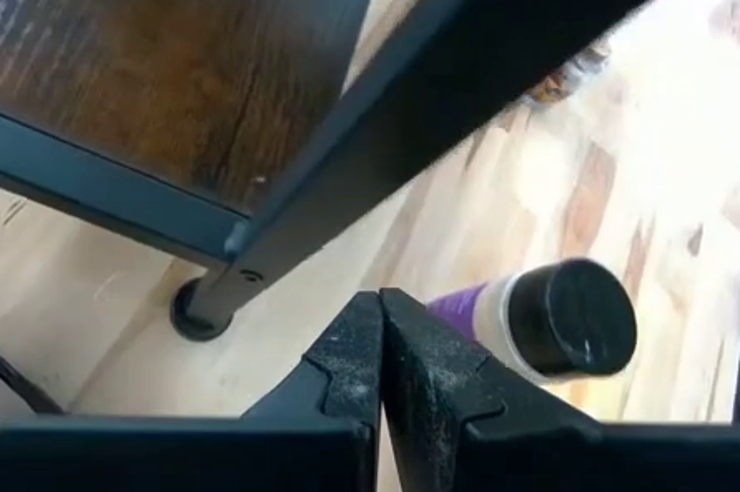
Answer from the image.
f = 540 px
Turned upside down by a half turn, would the image show the dark lid in its left half?
yes
To group a napkin with the dark lid, which side of the photo, left or right, should it be placed on?
right
